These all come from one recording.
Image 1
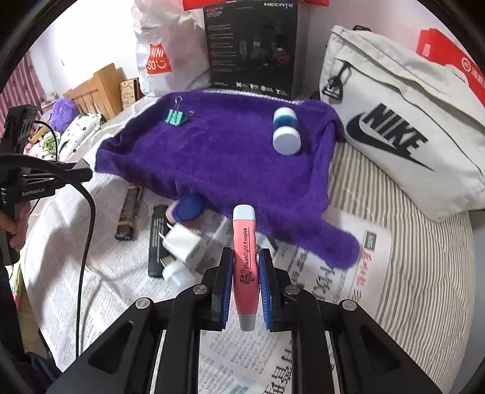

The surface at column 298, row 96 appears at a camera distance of 365 mm.
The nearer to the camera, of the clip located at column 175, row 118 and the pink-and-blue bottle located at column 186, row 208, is the pink-and-blue bottle.
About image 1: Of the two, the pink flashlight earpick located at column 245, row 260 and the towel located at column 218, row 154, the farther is the towel.
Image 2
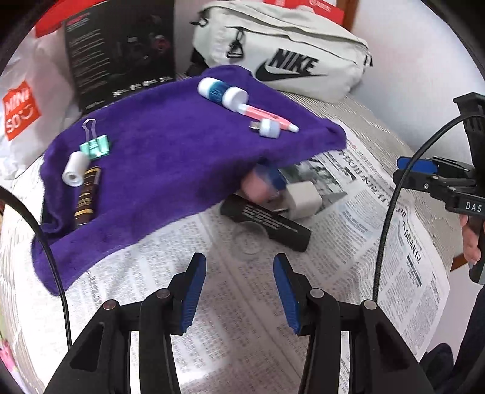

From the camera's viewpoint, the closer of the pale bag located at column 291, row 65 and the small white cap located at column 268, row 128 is the small white cap.
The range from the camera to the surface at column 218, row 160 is 142 mm.
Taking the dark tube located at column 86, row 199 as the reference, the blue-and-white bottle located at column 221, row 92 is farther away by 84 mm.
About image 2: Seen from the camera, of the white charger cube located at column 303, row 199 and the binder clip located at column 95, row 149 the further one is the binder clip.
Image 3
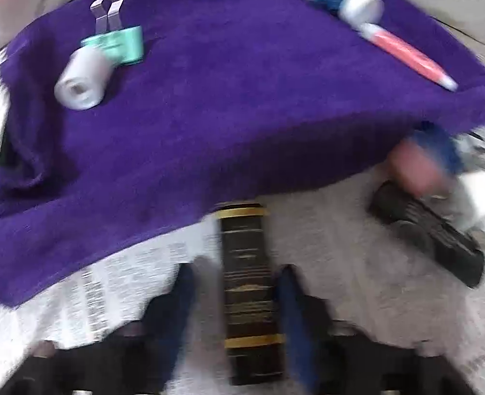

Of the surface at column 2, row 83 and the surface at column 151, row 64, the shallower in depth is the surface at column 2, row 83.
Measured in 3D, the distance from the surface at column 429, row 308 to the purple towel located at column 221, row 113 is 152 mm.
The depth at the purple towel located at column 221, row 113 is 162 mm.
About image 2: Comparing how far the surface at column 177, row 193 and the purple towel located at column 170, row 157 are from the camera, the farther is the purple towel located at column 170, row 157.
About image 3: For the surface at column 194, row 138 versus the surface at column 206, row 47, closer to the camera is the surface at column 194, row 138.
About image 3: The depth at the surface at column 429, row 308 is 118 mm.
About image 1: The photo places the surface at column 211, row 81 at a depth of 390 mm.
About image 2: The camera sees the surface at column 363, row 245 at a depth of 152 mm.
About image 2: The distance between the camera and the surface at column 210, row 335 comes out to 109 mm.
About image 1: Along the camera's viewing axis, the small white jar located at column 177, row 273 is 137 mm out.
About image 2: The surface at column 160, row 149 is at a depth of 191 mm.
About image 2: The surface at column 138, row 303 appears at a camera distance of 72 mm.
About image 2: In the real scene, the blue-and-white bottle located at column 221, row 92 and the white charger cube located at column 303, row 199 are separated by 189 mm, point to point.
